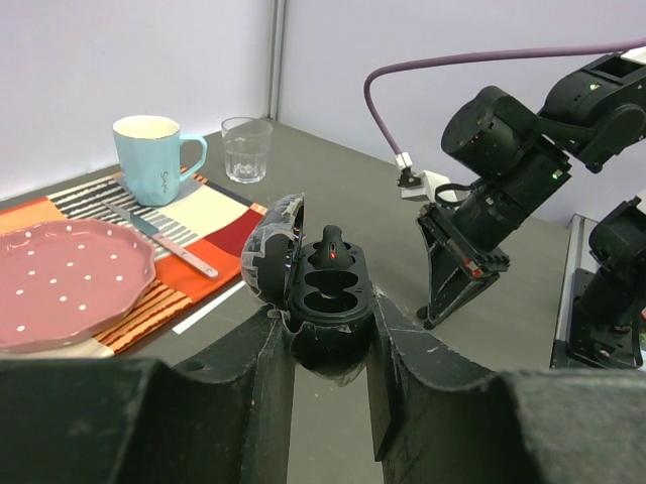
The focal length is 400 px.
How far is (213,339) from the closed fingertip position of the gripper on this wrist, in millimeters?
290

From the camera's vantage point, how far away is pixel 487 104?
32.9 cm

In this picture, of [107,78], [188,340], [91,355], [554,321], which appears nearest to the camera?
[91,355]

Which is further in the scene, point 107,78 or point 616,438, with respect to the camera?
point 107,78

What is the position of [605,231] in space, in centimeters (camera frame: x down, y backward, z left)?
(-1.3, -45.4, -32.2)

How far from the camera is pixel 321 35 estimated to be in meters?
0.859

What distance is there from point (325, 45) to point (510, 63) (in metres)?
0.388

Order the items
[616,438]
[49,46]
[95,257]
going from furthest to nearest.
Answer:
[49,46], [95,257], [616,438]

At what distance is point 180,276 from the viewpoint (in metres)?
0.462

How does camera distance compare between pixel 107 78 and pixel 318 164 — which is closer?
pixel 107 78

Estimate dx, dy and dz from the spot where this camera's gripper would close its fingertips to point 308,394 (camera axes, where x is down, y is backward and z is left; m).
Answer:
(0.123, -0.217, 0.019)

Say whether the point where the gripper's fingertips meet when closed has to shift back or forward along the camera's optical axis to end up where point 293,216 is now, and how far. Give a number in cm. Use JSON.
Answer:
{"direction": "back", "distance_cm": 3.3}

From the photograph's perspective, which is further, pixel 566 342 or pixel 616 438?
pixel 566 342

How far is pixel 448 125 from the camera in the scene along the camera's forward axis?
0.372 m

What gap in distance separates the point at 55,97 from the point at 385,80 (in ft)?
1.944

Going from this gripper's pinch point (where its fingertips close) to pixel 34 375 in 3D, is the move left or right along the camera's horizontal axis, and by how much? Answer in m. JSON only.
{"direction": "left", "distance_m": 0.027}

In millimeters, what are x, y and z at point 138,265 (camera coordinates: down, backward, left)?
(27, -453, 219)

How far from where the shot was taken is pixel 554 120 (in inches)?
13.94

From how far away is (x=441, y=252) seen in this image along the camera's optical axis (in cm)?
43.1

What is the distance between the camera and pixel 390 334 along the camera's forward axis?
9.4 cm

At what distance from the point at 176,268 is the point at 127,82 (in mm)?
390

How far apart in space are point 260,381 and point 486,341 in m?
0.444

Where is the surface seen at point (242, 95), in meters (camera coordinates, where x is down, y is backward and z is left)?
(-0.341, -0.908, 0.197)

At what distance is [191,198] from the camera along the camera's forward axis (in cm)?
59.8

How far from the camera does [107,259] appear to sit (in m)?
0.455

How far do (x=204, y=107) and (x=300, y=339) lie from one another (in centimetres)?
82.0

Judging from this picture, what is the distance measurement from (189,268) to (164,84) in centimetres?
42.8
